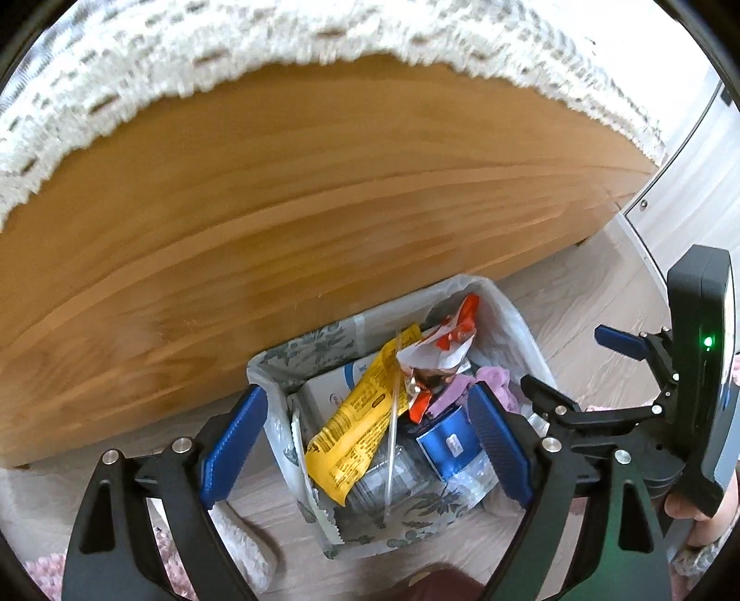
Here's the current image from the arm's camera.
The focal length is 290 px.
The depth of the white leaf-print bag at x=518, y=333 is 271 mm.
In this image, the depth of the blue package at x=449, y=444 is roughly 249 mm.
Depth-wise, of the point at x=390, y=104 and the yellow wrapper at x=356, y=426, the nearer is the point at x=390, y=104.
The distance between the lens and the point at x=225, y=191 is 85 mm.
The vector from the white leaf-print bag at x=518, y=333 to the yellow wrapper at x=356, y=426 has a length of 190 mm.
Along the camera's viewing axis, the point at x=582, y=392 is 465 mm out.
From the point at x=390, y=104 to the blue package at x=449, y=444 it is 274 mm.
